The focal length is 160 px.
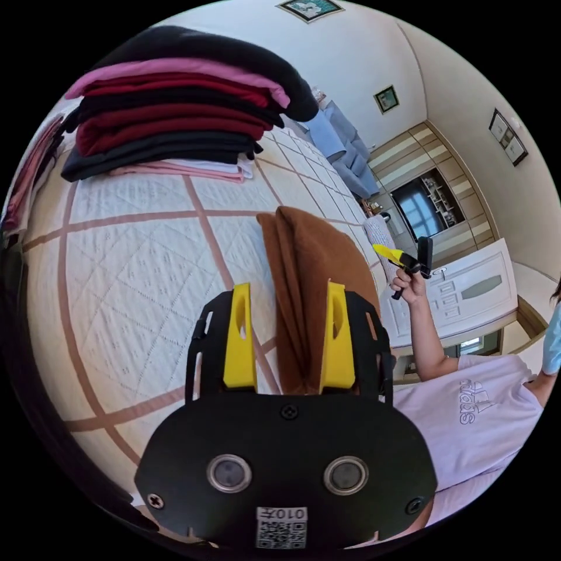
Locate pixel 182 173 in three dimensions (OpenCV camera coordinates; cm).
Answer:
(-15.8, -17.8, 19.2)

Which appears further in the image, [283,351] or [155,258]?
[283,351]

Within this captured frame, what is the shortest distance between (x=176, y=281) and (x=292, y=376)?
0.179 m

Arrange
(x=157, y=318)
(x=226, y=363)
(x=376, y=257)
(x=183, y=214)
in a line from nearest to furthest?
(x=226, y=363)
(x=157, y=318)
(x=183, y=214)
(x=376, y=257)

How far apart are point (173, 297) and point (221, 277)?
6.1cm

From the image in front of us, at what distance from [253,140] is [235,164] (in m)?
0.051

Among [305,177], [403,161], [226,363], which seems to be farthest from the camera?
[403,161]

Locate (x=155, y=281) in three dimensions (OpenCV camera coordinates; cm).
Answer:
(-12.8, -0.4, 13.5)

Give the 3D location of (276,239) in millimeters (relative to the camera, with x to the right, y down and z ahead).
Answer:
(-8, -65, 223)

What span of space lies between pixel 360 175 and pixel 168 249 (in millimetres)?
3691

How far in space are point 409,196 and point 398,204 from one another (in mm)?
332

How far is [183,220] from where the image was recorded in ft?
0.576

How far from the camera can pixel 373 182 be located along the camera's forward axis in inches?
104.86

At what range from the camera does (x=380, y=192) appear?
2843 millimetres

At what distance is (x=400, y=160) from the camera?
2.309 m

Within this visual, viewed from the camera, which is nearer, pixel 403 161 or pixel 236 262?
pixel 236 262

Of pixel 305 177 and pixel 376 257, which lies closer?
pixel 305 177

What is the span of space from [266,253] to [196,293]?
10.2 cm

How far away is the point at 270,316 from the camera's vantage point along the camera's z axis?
0.216 metres

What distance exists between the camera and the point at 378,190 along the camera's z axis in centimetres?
271.7

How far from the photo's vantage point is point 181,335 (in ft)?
0.450

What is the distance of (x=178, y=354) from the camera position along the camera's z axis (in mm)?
129

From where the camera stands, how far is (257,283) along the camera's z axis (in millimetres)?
217
